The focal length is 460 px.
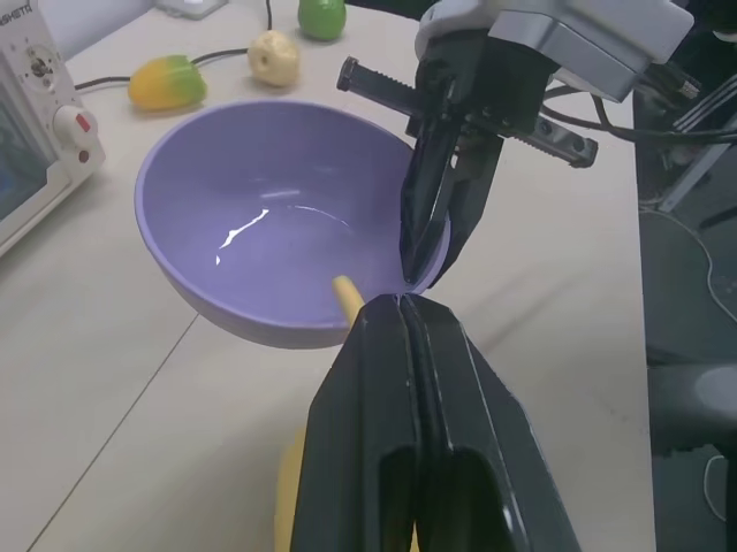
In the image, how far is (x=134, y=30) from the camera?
631 mm

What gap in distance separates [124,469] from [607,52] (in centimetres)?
35.2

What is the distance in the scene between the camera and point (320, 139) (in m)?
0.233

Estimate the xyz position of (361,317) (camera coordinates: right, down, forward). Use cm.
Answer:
(-0.1, 0.7, 8.0)

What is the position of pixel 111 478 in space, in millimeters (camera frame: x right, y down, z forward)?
(-171, 136, 302)

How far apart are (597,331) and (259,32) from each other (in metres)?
0.587

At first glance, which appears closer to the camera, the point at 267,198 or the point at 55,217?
the point at 267,198

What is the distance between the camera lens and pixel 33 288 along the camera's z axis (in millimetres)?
386

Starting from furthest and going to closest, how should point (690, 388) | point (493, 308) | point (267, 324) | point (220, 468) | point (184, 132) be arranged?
point (690, 388) > point (493, 308) > point (220, 468) > point (184, 132) > point (267, 324)

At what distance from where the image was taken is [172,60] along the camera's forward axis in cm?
51.8

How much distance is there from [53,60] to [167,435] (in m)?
0.304

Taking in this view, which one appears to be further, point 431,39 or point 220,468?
point 220,468

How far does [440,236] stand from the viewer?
19.1 centimetres

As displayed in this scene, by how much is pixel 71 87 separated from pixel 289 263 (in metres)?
0.303

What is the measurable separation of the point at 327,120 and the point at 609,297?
326 mm

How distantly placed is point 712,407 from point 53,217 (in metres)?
0.690

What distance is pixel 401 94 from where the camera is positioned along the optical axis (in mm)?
206

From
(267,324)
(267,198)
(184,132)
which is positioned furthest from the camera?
(267,198)

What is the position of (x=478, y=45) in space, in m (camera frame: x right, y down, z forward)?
(0.043, -0.089, 0.174)

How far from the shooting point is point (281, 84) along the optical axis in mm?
571

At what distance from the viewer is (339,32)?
2.161 ft

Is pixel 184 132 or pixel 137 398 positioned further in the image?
pixel 137 398

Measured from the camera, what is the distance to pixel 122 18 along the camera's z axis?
2.017 feet
